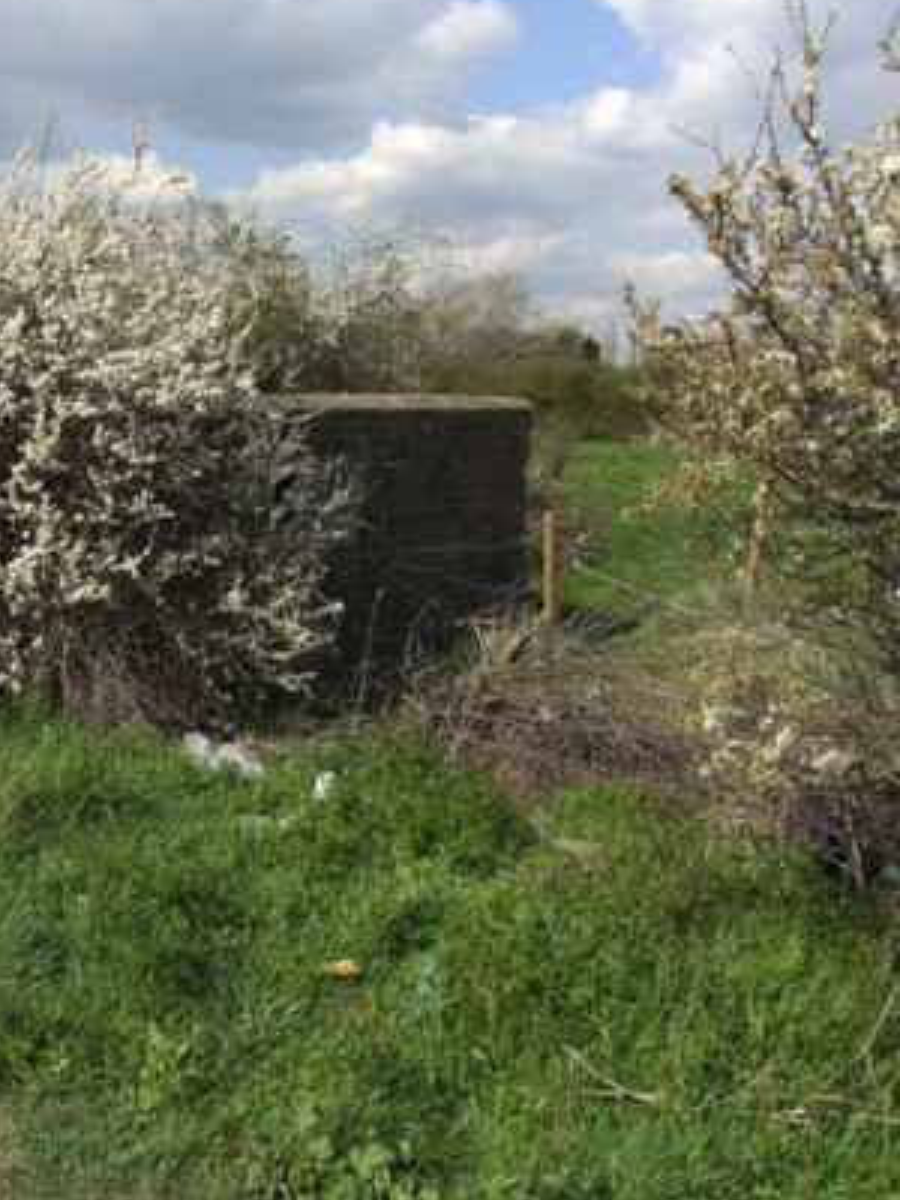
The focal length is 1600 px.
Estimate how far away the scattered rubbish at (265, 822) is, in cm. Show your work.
Edge pixels: (239, 822), (291, 824)
True size ≈ 18.2 cm
Apparent size = √((291 - 239)² + (824 - 822)²) = 52 px
Distance = focal length · true size / apparent size = 1600 · 18.2 / 52 = 560.0 cm
